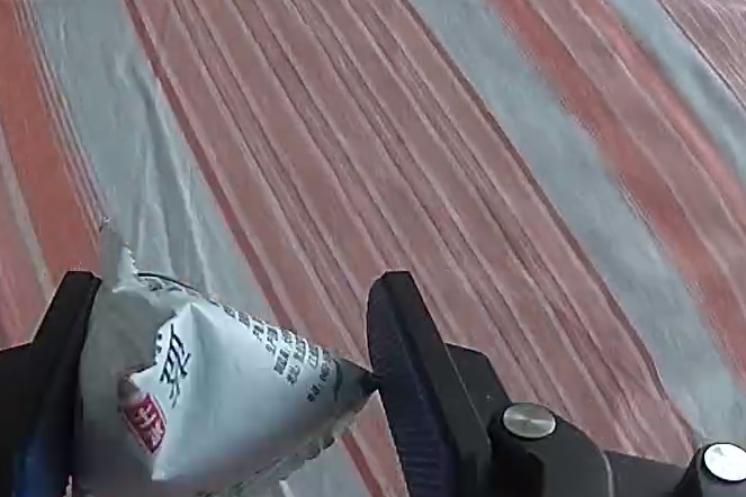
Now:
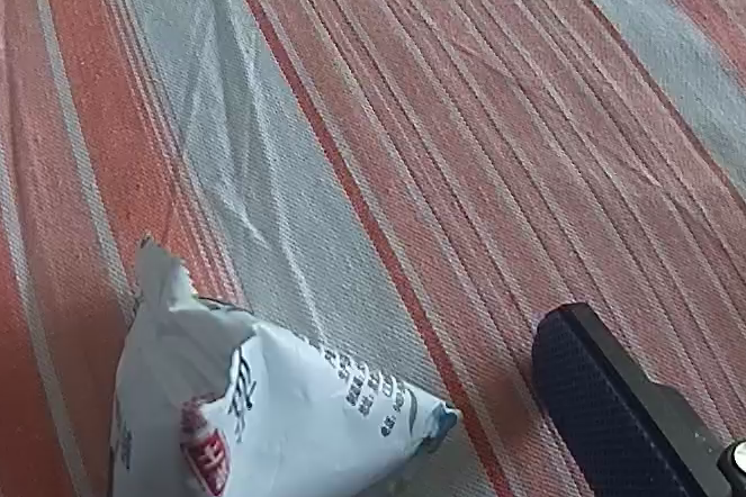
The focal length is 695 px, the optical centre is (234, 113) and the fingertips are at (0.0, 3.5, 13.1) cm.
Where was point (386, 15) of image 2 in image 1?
[306, 140]
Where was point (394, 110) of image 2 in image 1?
[313, 236]
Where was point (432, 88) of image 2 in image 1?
[346, 212]
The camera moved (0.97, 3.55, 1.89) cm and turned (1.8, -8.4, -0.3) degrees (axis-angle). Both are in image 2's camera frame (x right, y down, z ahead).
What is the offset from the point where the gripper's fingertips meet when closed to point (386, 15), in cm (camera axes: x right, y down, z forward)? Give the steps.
In image 1: (306, 140)
Lens distortion: small
With the camera's turn undone = (306, 140) rotated by (-1.8, 8.4, 0.3) degrees = (411, 164)
Shift in y = 164 - 15 = 149 px
Pixels from centre = 164 - 113 = 51 px
Depth = (focal length * move down - pixels from centre * move ahead) / shift = (695 * 3.55 - 51 * 1.89) / 149 = (2467.25 - 96.39) / 149 = 2370.86 / 149 = 15.9 cm
Right of the camera = (x - centre x) * depth / focal length = (386 - 234) * 15.9 / 695 = 3.5 cm
Down from the camera = (y - centre y) * depth / focal length = (15 - 113) * 15.9 / 695 = -2.2 cm
Offset = (right, down, depth) - fingertips = (3.5, -2.2, 15.9) - (0.0, 3.5, 13.1) = (3.5, -5.7, 2.8) cm
Would closing now pinch that exact spot? no
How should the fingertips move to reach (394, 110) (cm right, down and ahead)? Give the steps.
In image 1: (313, 236)
Lens distortion: small
With the camera's turn undone = (313, 236) rotated by (-1.8, 8.4, 0.3) degrees = (419, 263)
Shift in y = 263 - 110 = 153 px
Pixels from centre = 263 - 113 = 150 px
Depth = (focal length * move down - pixels from centre * move ahead) / shift = (695 * 3.55 - 150 * 1.89) / 153 = (2467.25 - 283.5) / 153 = 2183.75 / 153 = 14.3 cm
Right of the camera = (x - centre x) * depth / focal length = (394 - 234) * 14.3 / 695 = 3.3 cm
Down from the camera = (y - centre y) * depth / focal length = (110 - 113) * 14.3 / 695 = -0.1 cm
Offset = (right, down, depth) - fingertips = (3.3, -0.1, 14.3) - (0.0, 3.5, 13.1) = (3.3, -3.6, 1.2) cm
Would closing now pinch that exact spot? no
